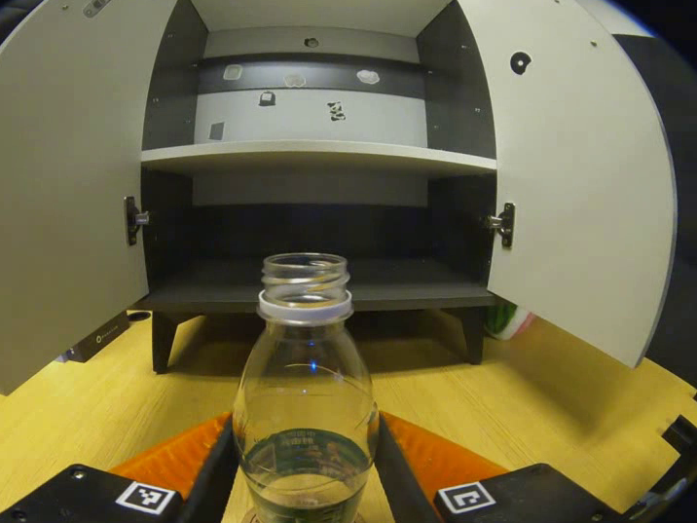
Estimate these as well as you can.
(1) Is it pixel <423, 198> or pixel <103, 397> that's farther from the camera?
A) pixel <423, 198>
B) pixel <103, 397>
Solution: A
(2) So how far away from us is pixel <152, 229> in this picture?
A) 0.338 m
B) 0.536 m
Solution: A
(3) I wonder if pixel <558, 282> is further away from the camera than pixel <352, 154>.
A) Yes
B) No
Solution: B
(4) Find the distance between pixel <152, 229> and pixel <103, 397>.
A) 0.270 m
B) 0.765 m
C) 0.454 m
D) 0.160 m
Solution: A
